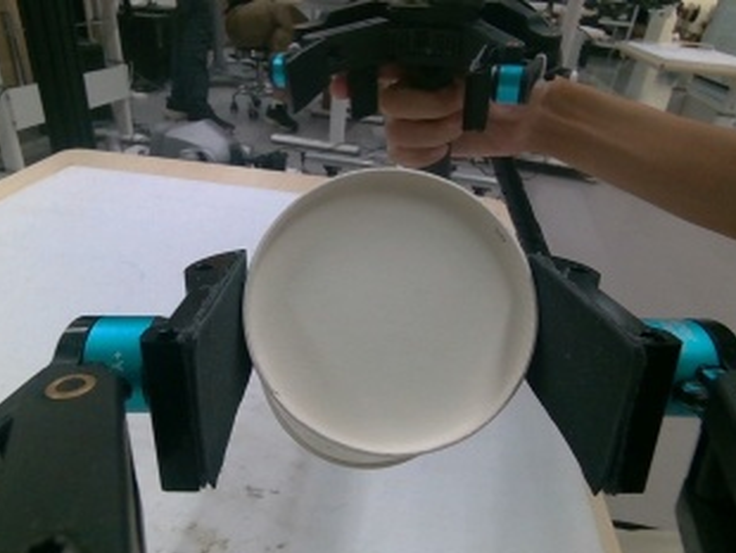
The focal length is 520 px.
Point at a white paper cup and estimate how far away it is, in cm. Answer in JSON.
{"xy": [390, 290], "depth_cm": 9.2}
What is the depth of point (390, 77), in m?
0.283
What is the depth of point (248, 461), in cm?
26.1
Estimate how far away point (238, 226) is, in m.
0.502
